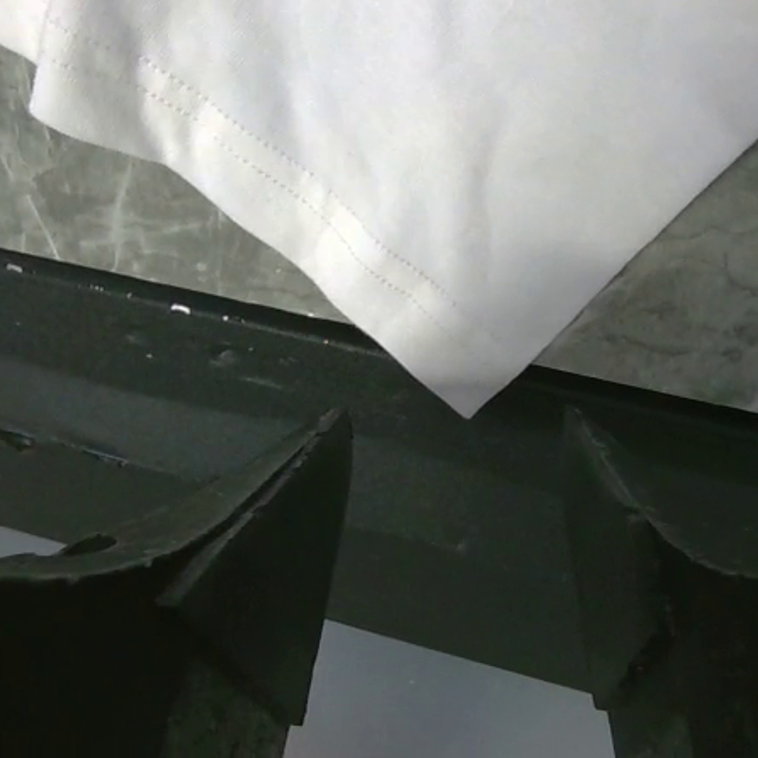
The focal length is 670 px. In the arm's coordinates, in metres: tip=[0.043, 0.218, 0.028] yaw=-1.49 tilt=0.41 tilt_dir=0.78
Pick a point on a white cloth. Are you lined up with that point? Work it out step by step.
White cloth: at (458, 128)
Spot straight below the gripper: (474, 389)
Error right in the picture ≈ -0.004 m
Error up in the picture ≈ 0.062 m
Picture right, in the arm's axes = (cos(yaw), sin(yaw)) = (cos(-1.49), sin(-1.49)) = (0.081, -0.997)
Picture up, in the arm's axes = (-sin(yaw), cos(yaw)) = (0.997, 0.081)
Move = error right * picture right + error up * picture up = -0.004 * (0.081, -0.997) + 0.062 * (0.997, 0.081) = (0.061, 0.009) m
Goal = tip + move = (0.043, 0.218) + (0.061, 0.009) = (0.104, 0.227) m
Length of the move = sqrt(0.061^2 + 0.009^2) = 0.062 m
Lined up (within 0.02 m)? 0.062 >= 0.02, so no
